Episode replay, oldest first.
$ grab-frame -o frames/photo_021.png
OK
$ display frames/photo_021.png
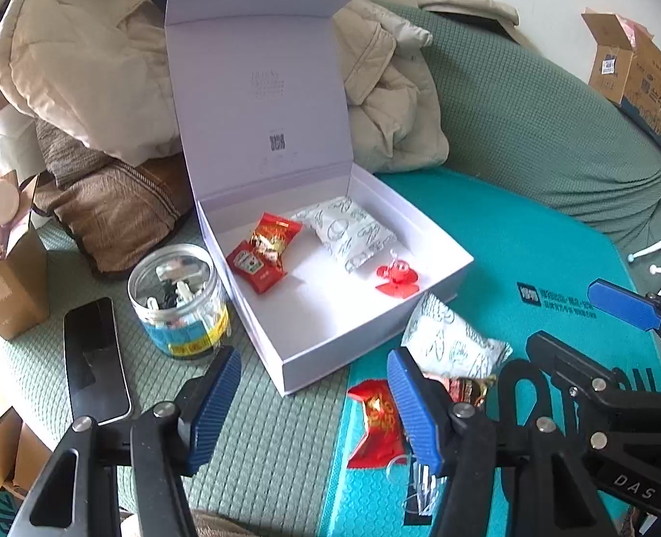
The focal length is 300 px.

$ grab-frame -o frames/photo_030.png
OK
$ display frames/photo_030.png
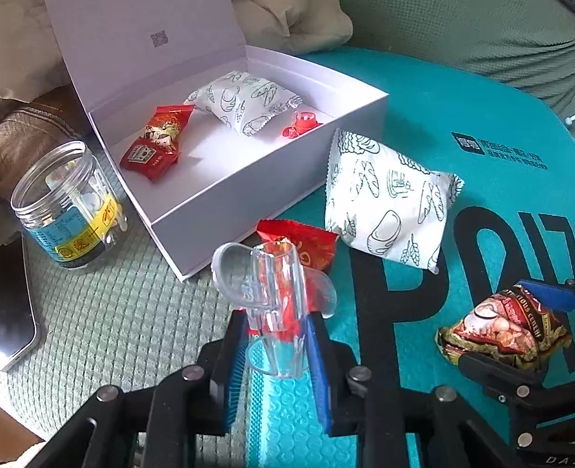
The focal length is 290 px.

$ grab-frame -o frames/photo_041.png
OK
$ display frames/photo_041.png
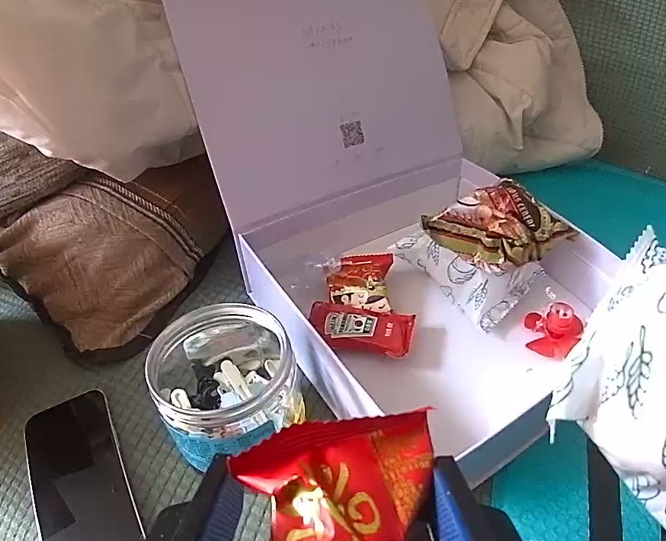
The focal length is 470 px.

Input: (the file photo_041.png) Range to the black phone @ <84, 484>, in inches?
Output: 9.5
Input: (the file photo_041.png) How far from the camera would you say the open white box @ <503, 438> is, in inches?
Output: 8.5
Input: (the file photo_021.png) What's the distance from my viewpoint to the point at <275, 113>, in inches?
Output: 12.8
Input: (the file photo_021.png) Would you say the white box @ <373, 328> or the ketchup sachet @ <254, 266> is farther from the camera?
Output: ketchup sachet
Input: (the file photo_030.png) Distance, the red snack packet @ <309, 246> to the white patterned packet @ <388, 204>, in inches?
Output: 2.3
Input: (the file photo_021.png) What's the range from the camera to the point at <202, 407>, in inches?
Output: 3.0
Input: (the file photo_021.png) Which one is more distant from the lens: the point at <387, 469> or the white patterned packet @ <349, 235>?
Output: white patterned packet @ <349, 235>
